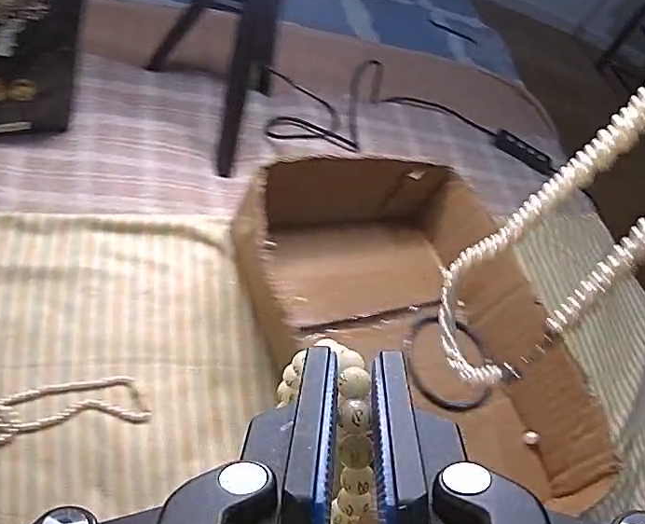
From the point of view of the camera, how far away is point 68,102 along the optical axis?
35.2 centimetres

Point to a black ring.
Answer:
[446,369]

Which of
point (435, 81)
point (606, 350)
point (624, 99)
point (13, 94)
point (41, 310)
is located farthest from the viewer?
point (624, 99)

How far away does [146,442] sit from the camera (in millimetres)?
280

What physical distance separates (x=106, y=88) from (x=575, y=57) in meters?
1.925

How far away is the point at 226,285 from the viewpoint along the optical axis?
355mm

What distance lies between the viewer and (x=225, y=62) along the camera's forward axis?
0.492 m

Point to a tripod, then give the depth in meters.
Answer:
[246, 52], 0.377 meters

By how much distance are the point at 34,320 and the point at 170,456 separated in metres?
0.106

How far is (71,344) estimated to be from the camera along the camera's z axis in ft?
0.964

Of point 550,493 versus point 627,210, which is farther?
point 627,210

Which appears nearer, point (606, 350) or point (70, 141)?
point (70, 141)

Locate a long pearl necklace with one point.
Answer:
(591,164)

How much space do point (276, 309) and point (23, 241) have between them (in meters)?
0.160

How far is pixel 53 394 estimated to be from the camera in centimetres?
27.4

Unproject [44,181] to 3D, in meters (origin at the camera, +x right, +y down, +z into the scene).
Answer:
(-0.185, -0.051, 0.347)

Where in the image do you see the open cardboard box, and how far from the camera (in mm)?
(349, 229), 417 mm

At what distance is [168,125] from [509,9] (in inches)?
73.13

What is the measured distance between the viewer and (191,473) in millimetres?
281

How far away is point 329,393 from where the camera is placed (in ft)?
0.348

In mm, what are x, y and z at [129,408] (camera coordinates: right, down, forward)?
(-103, 79, 288)

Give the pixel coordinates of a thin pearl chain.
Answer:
(4, 420)
